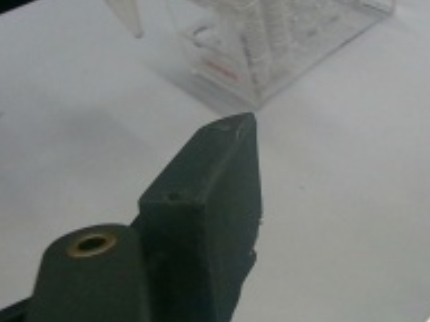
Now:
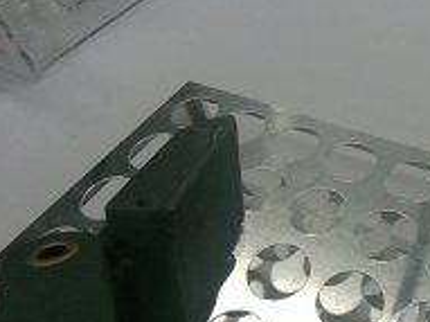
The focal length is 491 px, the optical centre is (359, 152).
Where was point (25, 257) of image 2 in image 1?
on the gripper
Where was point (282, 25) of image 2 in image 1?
out of view
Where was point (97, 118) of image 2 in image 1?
[325, 169]
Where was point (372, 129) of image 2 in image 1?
out of view
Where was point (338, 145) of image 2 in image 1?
out of view
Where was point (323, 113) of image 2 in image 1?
out of view
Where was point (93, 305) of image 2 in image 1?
on the gripper
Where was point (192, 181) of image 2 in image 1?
on the gripper
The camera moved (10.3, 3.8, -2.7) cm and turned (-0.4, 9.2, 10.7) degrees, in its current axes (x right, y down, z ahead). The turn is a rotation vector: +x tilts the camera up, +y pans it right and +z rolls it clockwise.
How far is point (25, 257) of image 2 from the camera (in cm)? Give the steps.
Same point in image 1: it moves with the camera, so can't triangulate
Depth by eye ≈ 6.5 cm
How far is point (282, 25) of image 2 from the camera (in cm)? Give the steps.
Same point in image 1: out of view, so can't triangulate
Depth by eye ≈ 37.5 cm
